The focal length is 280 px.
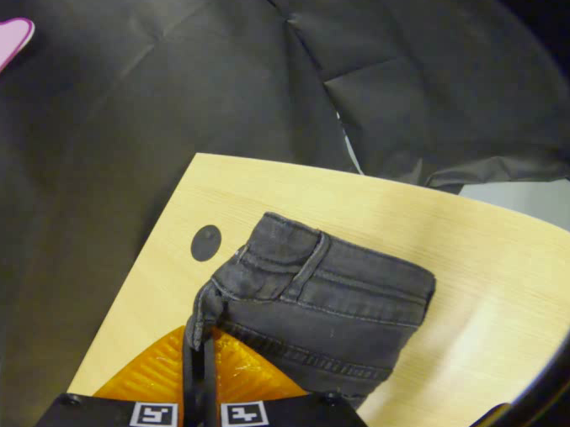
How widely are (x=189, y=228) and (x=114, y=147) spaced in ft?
0.646

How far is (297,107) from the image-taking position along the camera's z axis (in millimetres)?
568

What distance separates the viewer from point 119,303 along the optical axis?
413 mm

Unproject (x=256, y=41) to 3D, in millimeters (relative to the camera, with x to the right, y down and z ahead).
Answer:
(-23, -392, 445)

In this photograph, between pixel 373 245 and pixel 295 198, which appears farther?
pixel 295 198

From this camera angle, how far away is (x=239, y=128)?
1.677 ft

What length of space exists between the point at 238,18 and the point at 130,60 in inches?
9.61

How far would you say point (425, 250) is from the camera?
0.720 feet

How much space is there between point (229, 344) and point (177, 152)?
1.437 ft

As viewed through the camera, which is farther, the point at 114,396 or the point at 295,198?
the point at 295,198

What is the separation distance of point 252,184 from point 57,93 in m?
0.332

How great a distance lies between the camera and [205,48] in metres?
0.396

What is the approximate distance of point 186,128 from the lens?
1.498ft

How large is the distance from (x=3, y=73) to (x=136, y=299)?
1.569 feet

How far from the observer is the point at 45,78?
0.737 feet

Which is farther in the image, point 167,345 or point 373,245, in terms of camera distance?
point 373,245

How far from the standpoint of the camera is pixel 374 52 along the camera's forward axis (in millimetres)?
525

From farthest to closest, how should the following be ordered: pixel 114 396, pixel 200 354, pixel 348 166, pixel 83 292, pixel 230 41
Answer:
pixel 348 166
pixel 230 41
pixel 83 292
pixel 200 354
pixel 114 396

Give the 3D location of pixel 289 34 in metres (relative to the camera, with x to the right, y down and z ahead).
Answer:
(0.052, -0.456, 0.493)

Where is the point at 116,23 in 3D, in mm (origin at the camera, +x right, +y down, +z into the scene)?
(-234, -367, 275)

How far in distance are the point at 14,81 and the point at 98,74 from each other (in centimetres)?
13.9

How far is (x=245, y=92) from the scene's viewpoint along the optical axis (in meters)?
0.480

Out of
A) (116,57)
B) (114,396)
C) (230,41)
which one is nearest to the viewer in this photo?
(114,396)
